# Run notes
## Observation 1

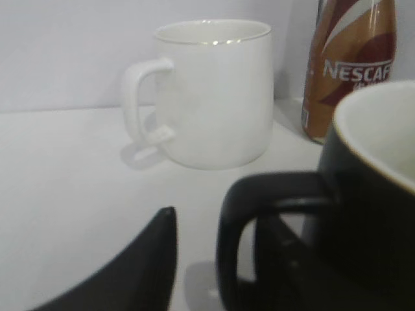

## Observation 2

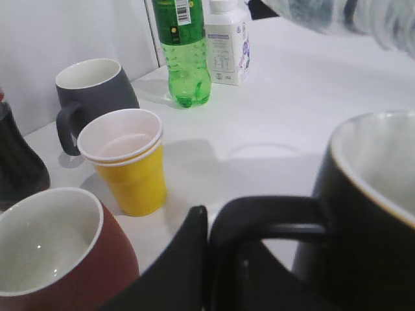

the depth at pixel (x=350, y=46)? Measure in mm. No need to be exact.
roughly 578 millimetres
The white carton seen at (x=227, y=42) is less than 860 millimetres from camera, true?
yes
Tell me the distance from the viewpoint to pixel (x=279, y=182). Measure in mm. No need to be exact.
roughly 332 millimetres
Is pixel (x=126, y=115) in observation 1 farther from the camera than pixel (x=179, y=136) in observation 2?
no
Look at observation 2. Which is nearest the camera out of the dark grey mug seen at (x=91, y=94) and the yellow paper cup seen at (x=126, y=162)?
the yellow paper cup
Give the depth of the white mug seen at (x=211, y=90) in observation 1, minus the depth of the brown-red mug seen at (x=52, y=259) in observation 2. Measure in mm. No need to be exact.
-46 millimetres
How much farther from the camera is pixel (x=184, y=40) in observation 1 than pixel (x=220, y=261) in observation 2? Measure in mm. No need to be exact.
164 millimetres
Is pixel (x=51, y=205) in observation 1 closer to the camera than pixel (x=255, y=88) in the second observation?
yes
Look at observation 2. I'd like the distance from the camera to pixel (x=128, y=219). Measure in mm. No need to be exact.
roughly 311 millimetres
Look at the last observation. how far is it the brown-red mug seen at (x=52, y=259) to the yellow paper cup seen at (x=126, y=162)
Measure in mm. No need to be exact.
roughly 92 millimetres
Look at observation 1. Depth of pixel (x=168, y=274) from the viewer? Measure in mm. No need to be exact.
roughly 100 millimetres
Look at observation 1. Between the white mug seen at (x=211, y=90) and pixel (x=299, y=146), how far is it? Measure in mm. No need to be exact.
roughly 94 millimetres
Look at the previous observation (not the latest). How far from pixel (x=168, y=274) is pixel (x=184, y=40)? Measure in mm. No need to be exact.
roughly 193 millimetres
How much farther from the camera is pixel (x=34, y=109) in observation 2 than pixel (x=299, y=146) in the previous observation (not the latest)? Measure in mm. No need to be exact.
204 millimetres
